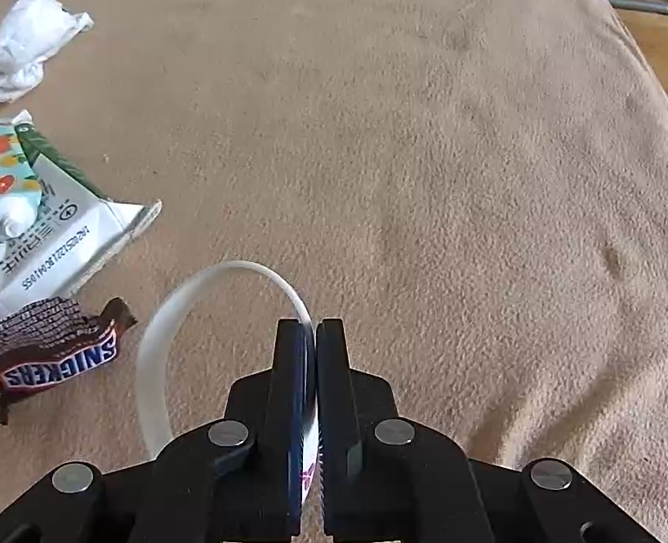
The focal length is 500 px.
<question>I'm checking: the surface at <238, 491> further than 7 in from the camera? Return a boolean.</question>
<answer>False</answer>
<question>I'd like the distance from the camera to the surface at <584, 21>. In inches, please.</question>
<answer>11.8 in.</answer>
<question>Given the surface at <293, 348> and the surface at <512, 12>, return the one farther from the camera.</question>
<answer>It would be the surface at <512, 12>.</answer>
<question>Estimate the distance between the camera and the surface at <48, 215>. In inches, please.</question>
<answer>Estimated at 7.6 in.</answer>
<question>10 in — is the surface at <419, 332> closer than that to the camera? Return a boolean.</question>
<answer>True</answer>
